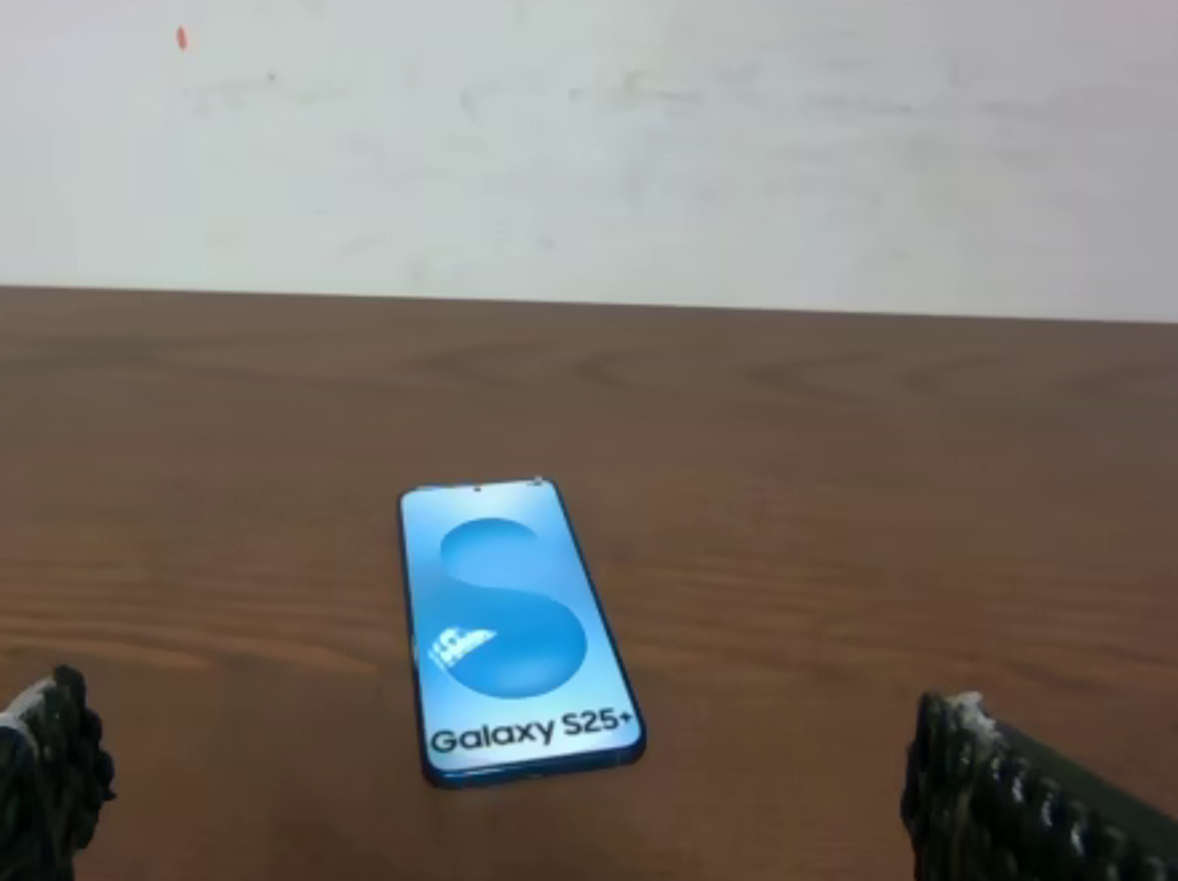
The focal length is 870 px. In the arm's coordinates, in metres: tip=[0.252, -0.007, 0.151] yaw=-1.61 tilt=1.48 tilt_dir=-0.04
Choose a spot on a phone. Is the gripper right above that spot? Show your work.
Phone: at (524, 698)
Going straight down, the gripper lands: below the picture
Error right in the picture ~ 0.008 m
Error up in the picture ~ 0.146 m
Picture right, in the arm's axes = (cos(yaw), sin(yaw)) = (cos(-1.61), sin(-1.61)) = (-0.039, -0.999)
Picture up, in the arm's axes = (-sin(yaw), cos(yaw)) = (0.999, -0.039)
Move = error right * picture right + error up * picture up = 0.008 * (-0.039, -0.999) + 0.146 * (0.999, -0.039) = (0.146, -0.014) m
Target = tip + move = (0.252, -0.007) + (0.146, -0.014) = (0.398, -0.021) m
Length of the move = sqrt(0.146**2 + (-0.014)**2) = 0.147 m
Lined up (within 0.02 m)? 0.147 >= 0.02, so no
